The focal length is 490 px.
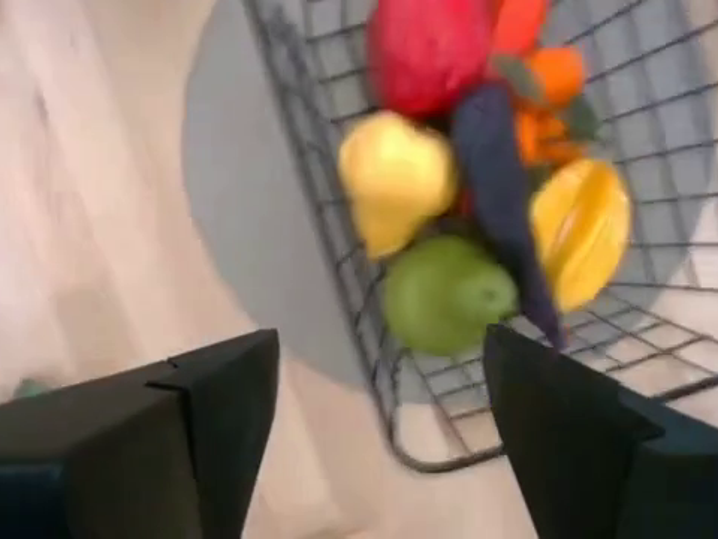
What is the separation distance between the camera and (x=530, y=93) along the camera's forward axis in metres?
0.28

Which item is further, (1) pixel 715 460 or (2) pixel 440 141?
(2) pixel 440 141

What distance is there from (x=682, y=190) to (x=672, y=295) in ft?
0.26

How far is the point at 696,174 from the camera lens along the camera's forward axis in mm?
365

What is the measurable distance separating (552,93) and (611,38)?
0.10 metres

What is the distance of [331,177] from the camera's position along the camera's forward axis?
1.130 ft

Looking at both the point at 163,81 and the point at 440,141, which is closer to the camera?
the point at 440,141

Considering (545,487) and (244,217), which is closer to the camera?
(545,487)

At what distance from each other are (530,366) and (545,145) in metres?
0.24

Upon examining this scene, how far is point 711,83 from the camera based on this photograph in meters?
0.36

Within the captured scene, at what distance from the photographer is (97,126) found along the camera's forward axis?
1.076 ft

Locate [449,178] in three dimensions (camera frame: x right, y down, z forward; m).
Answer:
(0.052, -0.052, 0.283)

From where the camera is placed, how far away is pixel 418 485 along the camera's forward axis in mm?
375

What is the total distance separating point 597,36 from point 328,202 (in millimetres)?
224

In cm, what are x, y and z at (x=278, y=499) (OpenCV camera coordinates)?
(-6.2, 17.7, 36.8)

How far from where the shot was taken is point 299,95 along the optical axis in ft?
1.10

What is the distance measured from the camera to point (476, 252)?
0.946 feet

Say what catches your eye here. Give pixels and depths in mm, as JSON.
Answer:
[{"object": "purple eggplant", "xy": [501, 171], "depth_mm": 269}, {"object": "green fruit", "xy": [452, 292], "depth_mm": 279}, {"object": "yellow starfruit", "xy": [582, 225], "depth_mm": 293}, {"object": "red pepper", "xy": [428, 44], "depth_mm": 278}, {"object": "lemon", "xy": [398, 171], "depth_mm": 281}]
